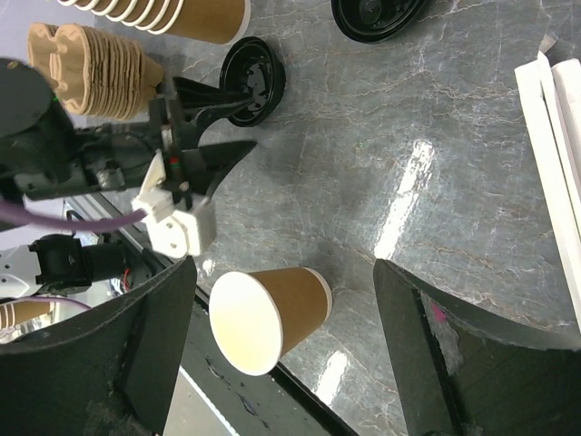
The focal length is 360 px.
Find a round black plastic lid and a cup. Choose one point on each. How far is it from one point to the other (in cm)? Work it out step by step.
Round black plastic lid: at (252, 70), depth: about 38.4 cm
Cup: at (265, 312), depth: about 27.9 cm
Offset across the image: about 23.6 cm
Depth offset = 38.4 - 27.9 = 10.5 cm
Straight-line distance = sqrt(offset across the image^2 + depth offset^2) = sqrt(23.6^2 + 10.5^2) = 25.8 cm
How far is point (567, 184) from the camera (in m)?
0.22
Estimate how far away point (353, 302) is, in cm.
33.5
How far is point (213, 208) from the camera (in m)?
0.27
